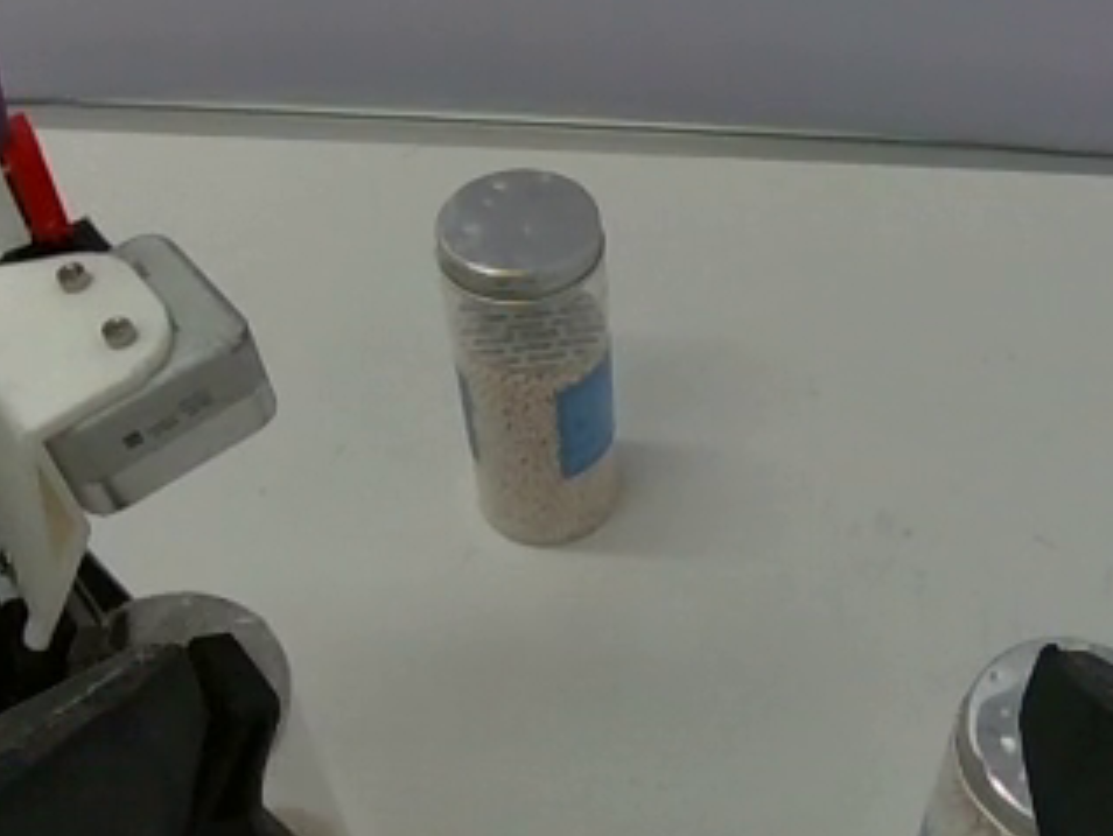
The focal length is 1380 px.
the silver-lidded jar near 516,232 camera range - 46.6 centimeters.
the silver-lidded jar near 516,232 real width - 5.5 centimeters.
